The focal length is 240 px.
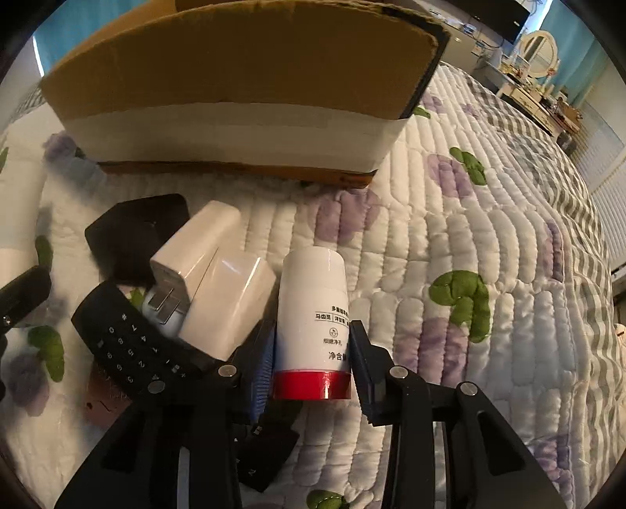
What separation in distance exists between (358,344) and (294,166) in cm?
9.9

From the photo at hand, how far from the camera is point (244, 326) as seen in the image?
0.342 ft

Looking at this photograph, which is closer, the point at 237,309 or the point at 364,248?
the point at 237,309

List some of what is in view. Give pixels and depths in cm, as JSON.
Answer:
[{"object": "white block", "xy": [231, 302], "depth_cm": 10.1}, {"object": "white plug adapter", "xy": [196, 255], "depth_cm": 9.9}, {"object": "black remote", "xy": [133, 349], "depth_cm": 9.6}, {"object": "red cap", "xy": [312, 385], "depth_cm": 8.4}, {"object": "black box", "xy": [133, 231], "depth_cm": 10.4}]

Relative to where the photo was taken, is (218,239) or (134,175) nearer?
(218,239)

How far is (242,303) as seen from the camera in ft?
0.338

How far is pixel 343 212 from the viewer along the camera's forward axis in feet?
0.473

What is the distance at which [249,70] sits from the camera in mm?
67

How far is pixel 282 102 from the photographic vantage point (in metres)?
0.084

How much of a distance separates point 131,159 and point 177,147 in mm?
50

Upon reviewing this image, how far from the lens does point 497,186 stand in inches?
5.61

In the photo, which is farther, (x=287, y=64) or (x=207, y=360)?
(x=207, y=360)

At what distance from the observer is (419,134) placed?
17.4 cm

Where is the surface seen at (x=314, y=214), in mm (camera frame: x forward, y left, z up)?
(146, -1, 30)

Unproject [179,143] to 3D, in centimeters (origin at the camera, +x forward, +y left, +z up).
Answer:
(10.8, 7.4, 6.6)

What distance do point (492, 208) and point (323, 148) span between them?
11.5cm

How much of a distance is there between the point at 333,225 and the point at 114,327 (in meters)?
0.143

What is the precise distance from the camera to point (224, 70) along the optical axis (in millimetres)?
66
